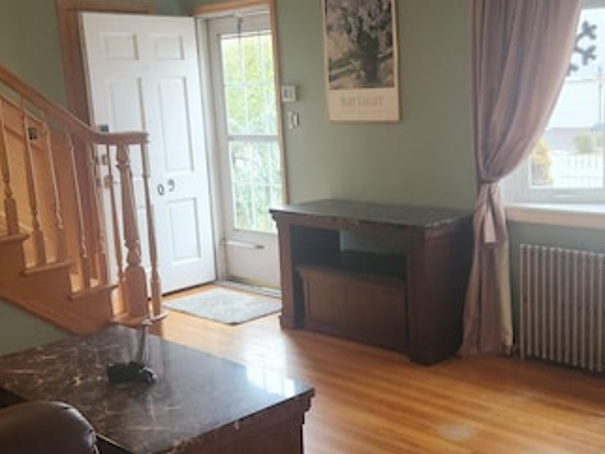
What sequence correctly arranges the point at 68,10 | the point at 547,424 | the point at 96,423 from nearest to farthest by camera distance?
1. the point at 96,423
2. the point at 547,424
3. the point at 68,10

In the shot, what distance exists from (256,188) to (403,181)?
1.57m

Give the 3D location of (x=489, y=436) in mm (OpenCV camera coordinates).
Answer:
(769, 861, 3131)

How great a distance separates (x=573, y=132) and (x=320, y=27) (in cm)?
179

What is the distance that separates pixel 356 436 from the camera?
3.22 meters

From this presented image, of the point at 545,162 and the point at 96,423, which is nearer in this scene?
the point at 96,423

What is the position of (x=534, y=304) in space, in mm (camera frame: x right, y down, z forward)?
(1178, 396, 3877)

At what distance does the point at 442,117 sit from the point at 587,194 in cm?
90

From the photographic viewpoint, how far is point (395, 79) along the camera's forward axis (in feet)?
14.7

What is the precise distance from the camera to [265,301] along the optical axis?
544 centimetres

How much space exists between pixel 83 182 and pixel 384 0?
2051 millimetres

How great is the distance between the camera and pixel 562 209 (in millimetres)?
3813

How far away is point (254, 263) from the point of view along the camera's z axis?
5.89 metres

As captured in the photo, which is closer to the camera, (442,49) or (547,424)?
(547,424)

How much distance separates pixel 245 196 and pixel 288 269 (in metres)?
1.35

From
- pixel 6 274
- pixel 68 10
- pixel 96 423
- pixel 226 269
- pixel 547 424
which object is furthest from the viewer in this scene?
pixel 226 269

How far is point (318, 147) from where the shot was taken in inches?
202

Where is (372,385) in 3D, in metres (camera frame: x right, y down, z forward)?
(0.35, 0.78, 3.79)

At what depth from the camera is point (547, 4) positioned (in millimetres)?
3608

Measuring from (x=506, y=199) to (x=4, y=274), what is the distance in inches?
102

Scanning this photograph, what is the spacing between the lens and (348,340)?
449 cm

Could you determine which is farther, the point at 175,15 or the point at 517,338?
the point at 175,15

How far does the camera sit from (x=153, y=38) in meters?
5.52
